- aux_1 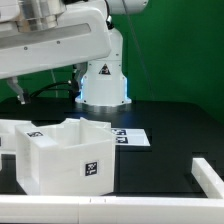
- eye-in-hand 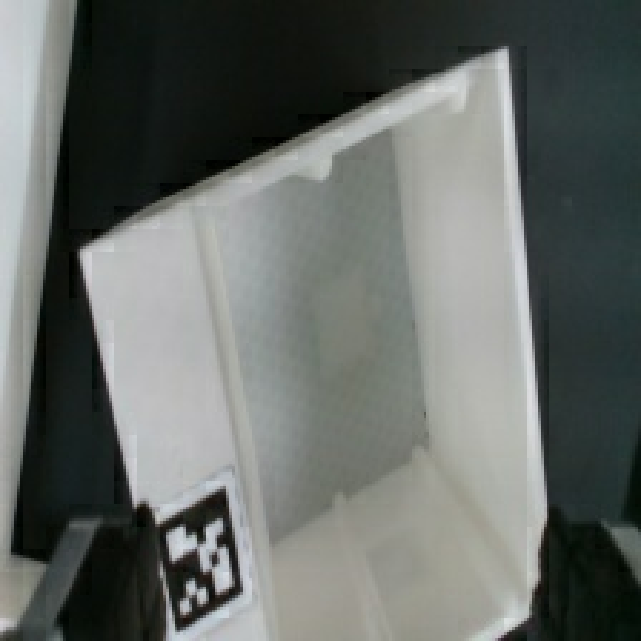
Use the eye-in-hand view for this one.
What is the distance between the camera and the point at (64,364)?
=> around 21.0 cm
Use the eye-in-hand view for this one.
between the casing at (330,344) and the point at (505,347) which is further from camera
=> the casing at (330,344)
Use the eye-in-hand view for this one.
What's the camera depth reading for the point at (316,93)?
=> around 22.0 cm
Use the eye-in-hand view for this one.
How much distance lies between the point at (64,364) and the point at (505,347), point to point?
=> around 19.1 cm
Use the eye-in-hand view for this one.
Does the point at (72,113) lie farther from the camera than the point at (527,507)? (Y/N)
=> Y
